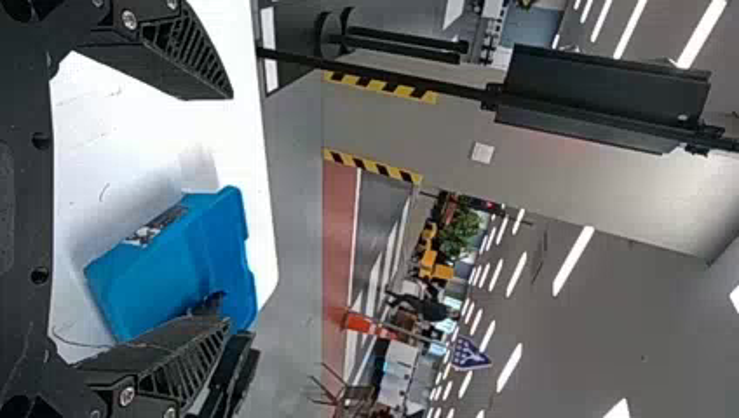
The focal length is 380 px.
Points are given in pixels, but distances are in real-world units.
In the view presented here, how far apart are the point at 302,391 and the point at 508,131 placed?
11.771 feet

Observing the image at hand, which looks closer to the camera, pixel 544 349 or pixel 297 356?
pixel 297 356

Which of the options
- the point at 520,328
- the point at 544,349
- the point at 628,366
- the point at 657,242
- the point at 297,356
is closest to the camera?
the point at 657,242

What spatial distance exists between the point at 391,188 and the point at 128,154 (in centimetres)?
528.5

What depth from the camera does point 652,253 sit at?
3135mm

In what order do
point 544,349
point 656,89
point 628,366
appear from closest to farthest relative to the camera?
1. point 656,89
2. point 628,366
3. point 544,349

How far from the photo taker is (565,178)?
7.811 ft

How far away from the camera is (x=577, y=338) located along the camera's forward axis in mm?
4067

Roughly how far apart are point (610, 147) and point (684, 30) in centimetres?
255.6

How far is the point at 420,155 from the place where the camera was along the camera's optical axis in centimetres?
265.6

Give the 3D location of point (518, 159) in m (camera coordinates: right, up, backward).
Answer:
(0.956, 0.311, -2.422)

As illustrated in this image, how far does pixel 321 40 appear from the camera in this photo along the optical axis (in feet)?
7.82

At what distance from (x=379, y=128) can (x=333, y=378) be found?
4245 millimetres

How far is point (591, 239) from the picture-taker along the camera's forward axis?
4.51 m

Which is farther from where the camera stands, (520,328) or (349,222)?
(520,328)

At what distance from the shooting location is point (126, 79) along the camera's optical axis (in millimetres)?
431

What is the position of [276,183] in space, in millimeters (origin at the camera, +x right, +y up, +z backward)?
(-599, 153, -2414)

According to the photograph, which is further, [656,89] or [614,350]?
[614,350]

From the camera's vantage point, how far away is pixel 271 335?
10.081 ft

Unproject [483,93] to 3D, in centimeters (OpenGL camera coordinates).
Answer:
(46.7, 47.1, -154.5)

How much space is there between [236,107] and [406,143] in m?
2.09

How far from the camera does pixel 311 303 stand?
3.76 metres

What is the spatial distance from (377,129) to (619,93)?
153.0 cm
